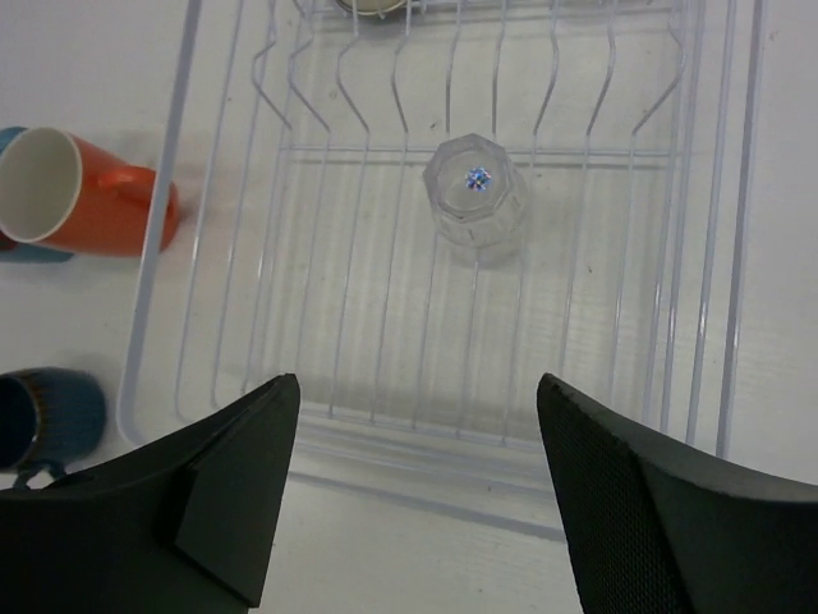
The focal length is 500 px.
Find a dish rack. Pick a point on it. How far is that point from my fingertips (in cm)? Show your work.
Where the fingertips would meet: at (414, 375), depth: about 14.9 cm
Dish rack: at (308, 265), depth: about 38.2 cm
Ahead = object depth - fingertip depth = 38.2 - 14.9 = 23.3 cm
Right of the fingertips: about -8.2 cm
Down from the fingertips: about -5.5 cm
Distance = sqrt(ahead^2 + right^2 + down^2) = sqrt(23.3^2 + (-8.2)^2 + (-5.5)^2) = 25.3 cm
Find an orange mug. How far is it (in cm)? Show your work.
Position in the image: (90, 216)
Edges: (62, 250), (82, 139)
Apparent size = sqrt((82 - 62)^2 + (250 - 139)^2) = 113 px
Physical size: about 7.8 cm
Distance from the camera = focal length * physical size / apparent size = 500 * 7.8 / 113 = 34.5 cm
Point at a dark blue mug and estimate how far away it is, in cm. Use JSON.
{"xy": [53, 408], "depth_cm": 37.8}
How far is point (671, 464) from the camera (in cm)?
8.0
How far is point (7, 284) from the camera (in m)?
0.473
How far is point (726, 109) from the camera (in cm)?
31.4
